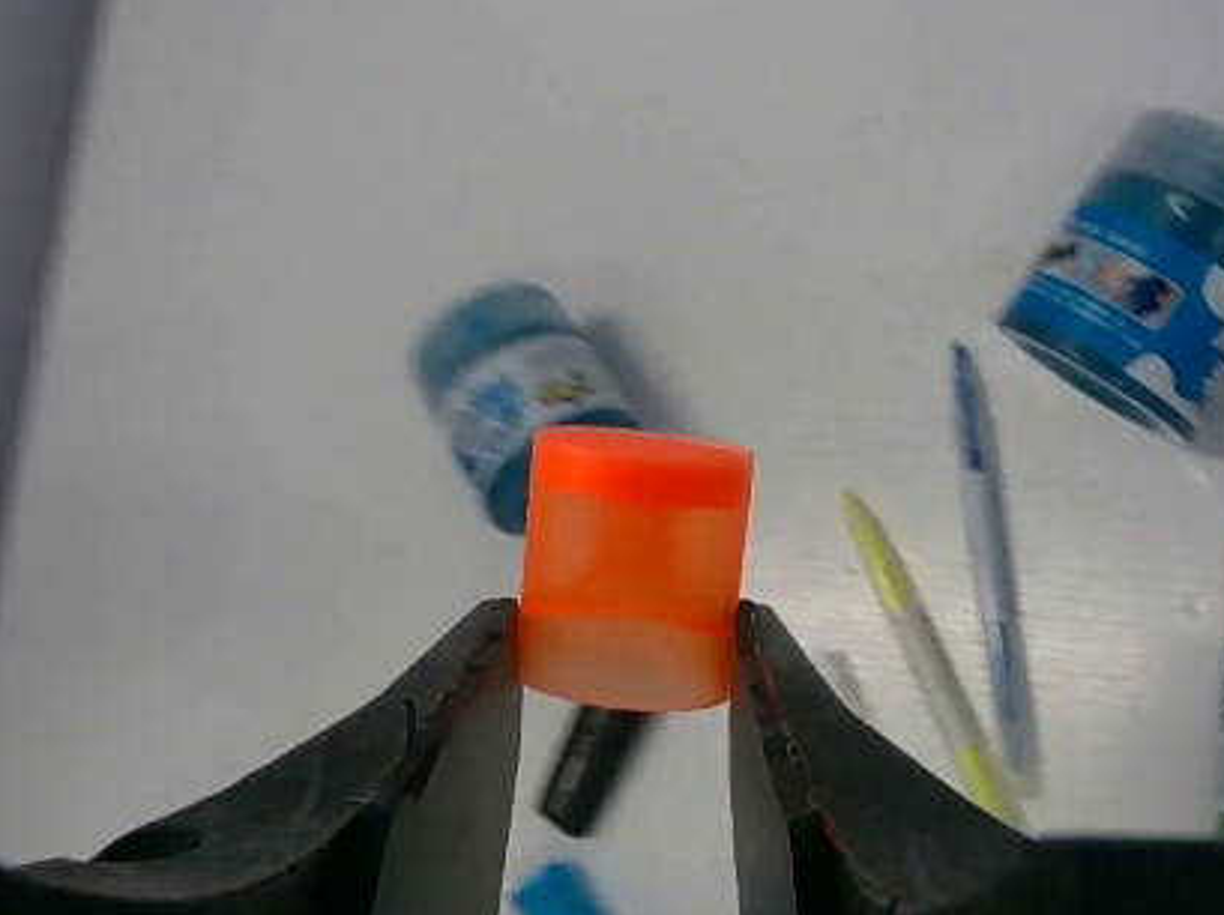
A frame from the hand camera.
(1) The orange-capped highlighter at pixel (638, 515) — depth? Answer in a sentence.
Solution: From the viewpoint of this photo, the orange-capped highlighter at pixel (638, 515) is 133mm away.
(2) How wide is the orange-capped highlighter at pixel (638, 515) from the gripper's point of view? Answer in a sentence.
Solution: The width of the orange-capped highlighter at pixel (638, 515) is 25mm.
